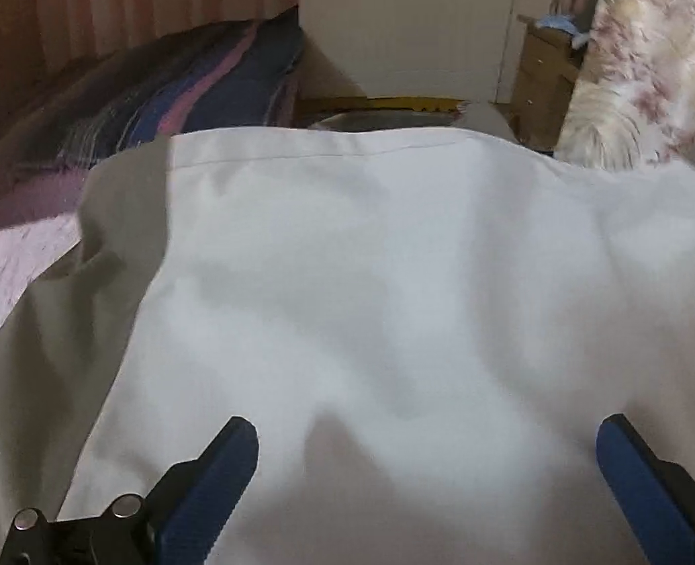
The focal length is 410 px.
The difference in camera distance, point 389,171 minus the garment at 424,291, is five centimetres.
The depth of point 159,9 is two hundred twenty-four centimetres.
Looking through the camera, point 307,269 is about twenty centimetres away.
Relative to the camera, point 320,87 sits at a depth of two hundred twenty-three centimetres.
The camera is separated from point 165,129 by one hundred one centimetres.
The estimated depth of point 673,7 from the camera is twenty-three centimetres.
